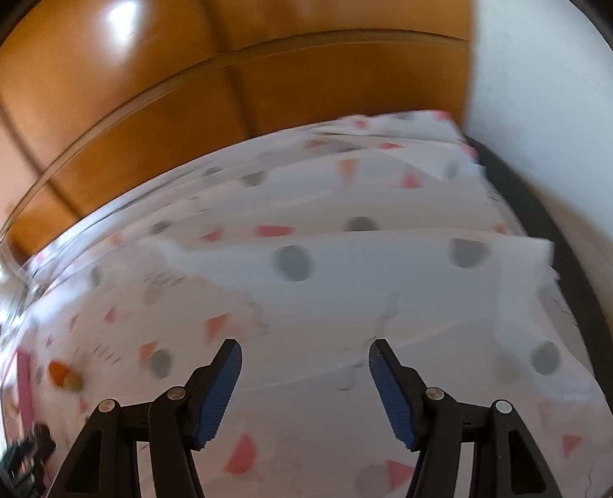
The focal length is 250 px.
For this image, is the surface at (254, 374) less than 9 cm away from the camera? no
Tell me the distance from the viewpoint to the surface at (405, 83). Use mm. 311 mm
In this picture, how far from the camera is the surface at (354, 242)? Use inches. 7.3 in
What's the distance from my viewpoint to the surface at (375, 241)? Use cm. 18.0 cm
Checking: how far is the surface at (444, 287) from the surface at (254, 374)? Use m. 0.161 m
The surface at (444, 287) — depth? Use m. 0.167 m
